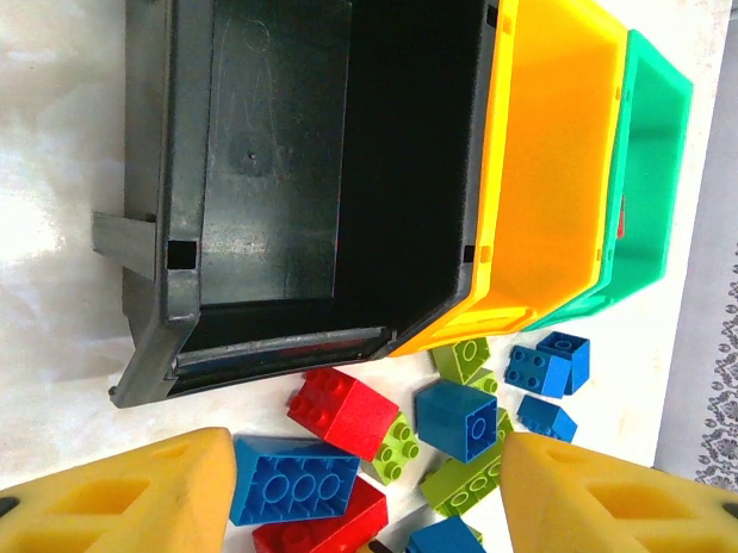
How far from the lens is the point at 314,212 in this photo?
226 millimetres

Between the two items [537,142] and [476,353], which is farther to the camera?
[476,353]

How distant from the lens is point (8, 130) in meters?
0.15

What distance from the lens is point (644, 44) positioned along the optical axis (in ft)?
0.88

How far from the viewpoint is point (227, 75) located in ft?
0.62

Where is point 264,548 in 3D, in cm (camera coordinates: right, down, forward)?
(-5.0, 13.1, 22.1)

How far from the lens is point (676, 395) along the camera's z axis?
2.422 ft

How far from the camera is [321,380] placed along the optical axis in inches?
9.10

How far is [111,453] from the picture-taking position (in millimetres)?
181

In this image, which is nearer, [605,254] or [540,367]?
[605,254]

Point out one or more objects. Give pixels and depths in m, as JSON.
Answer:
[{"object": "black open-top plastic bin", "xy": [278, 172], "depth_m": 0.210}]

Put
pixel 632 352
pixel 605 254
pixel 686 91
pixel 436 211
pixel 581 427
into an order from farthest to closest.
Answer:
pixel 632 352 → pixel 581 427 → pixel 686 91 → pixel 605 254 → pixel 436 211

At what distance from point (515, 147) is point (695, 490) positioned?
258mm

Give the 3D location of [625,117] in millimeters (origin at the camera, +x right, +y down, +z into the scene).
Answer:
(144, -89, 263)

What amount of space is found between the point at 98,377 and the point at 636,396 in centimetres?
61.9

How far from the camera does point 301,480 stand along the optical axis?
8.82 inches

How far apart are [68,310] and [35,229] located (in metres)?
0.03

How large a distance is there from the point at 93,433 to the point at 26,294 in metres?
0.06
